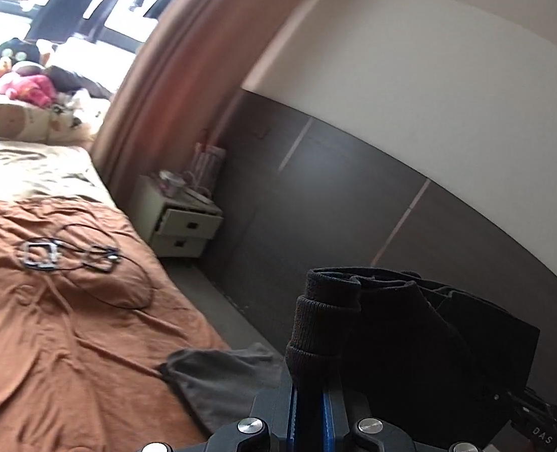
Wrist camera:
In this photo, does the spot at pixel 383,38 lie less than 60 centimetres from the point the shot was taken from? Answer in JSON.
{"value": false}
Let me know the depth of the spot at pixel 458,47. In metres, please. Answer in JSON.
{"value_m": 1.197}
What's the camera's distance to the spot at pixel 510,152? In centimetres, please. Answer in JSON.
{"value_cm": 105.0}
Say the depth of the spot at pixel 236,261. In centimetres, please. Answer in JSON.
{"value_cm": 170.9}
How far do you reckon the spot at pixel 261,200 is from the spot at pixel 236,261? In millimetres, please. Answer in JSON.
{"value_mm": 365}
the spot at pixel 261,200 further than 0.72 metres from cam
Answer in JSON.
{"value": true}
